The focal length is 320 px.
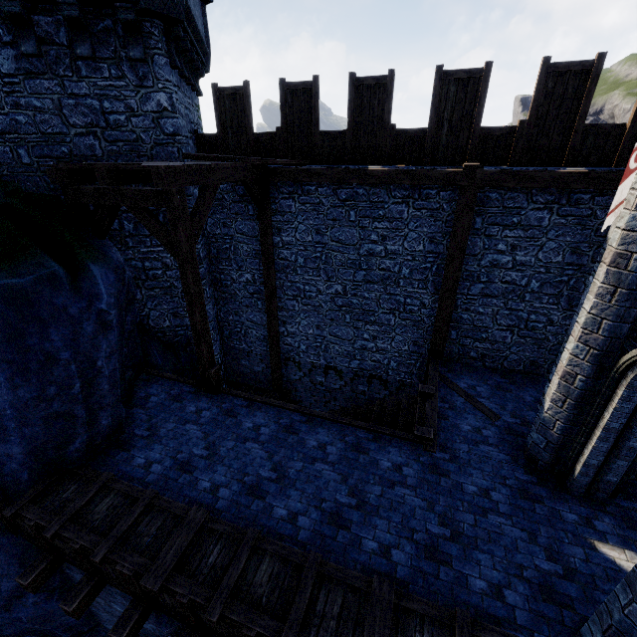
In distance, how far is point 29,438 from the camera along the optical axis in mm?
5656

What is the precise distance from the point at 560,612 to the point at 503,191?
23.8 feet

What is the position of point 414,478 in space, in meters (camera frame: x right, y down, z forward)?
(1.76, 2.92, 5.82)

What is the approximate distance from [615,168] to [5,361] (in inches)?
473

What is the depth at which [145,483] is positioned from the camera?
18.8 ft

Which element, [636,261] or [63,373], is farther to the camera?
[63,373]

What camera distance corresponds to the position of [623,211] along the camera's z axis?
167 inches

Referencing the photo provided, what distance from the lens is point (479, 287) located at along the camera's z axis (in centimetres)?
802

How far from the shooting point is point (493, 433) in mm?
6758

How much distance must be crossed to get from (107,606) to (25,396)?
14.2 ft

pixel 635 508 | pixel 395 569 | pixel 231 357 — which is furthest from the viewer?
pixel 231 357

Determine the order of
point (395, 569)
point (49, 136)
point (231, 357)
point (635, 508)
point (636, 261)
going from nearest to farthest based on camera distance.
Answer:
1. point (636, 261)
2. point (395, 569)
3. point (635, 508)
4. point (49, 136)
5. point (231, 357)

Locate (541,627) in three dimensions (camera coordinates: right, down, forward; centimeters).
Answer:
(280, 387, 399)

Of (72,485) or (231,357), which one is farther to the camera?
(231,357)

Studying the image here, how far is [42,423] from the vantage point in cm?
573

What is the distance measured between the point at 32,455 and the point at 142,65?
26.8 ft

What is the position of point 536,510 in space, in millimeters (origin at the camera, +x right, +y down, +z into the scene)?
(3636, 3189, 5301)

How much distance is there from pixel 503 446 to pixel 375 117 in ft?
26.7

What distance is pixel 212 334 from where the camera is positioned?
33.4 ft

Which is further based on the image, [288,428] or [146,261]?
[146,261]

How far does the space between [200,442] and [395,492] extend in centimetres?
394

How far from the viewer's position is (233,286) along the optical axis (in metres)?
10.6

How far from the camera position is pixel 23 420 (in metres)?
5.60
